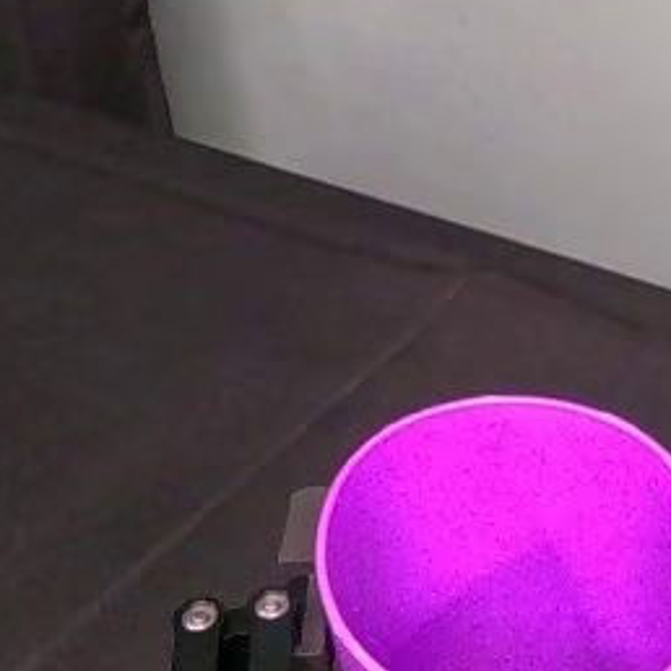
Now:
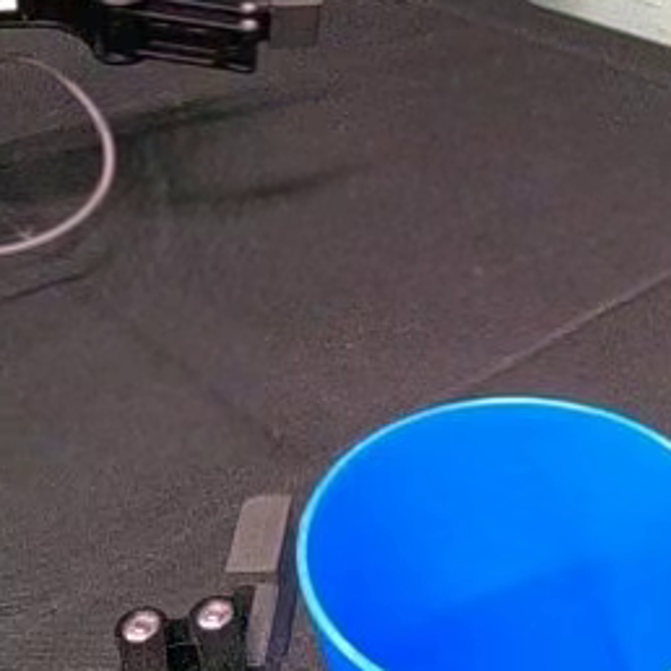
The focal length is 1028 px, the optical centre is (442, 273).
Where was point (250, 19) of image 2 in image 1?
out of view
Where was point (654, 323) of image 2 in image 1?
[209, 570]
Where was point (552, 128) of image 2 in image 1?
[137, 304]
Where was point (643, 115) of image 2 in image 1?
[238, 269]
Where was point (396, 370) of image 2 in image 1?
out of view
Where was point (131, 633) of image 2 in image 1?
on the gripper
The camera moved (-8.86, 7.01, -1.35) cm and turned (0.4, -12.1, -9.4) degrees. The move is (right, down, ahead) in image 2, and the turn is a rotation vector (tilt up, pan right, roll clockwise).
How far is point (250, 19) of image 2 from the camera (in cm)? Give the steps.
In image 1: out of view, so can't triangulate
Depth by eye ≈ 33.9 cm
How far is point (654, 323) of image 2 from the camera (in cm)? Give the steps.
In image 1: (209, 570)
Lens distortion: small
With the camera's turn undone = (209, 570) rotated by (-0.4, 12.1, 9.4) degrees = (384, 546)
Parallax in x = 384 - 654 = -270 px
Pixels from centre = 384 - 442 = -58 px
Depth = (focal length * move right - pixels from centre * move ahead) / parallax = (1028 * (-8.86) - (-58) * (-1.35)) / (-270) = (-9108.08 - 78.3) / (-270) = -9186.38 / (-270) = 34.0 cm
